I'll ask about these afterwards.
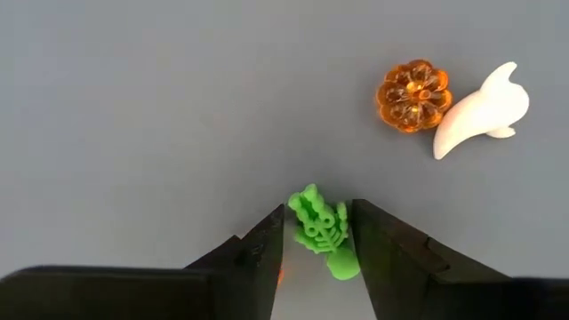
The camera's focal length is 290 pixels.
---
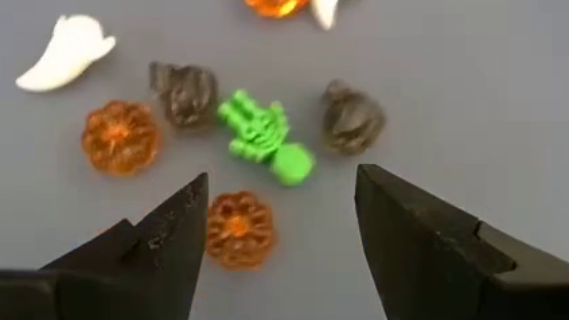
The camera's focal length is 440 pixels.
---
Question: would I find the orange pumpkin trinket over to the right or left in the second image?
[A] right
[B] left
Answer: B

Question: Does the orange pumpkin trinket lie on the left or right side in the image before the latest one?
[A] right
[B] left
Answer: A

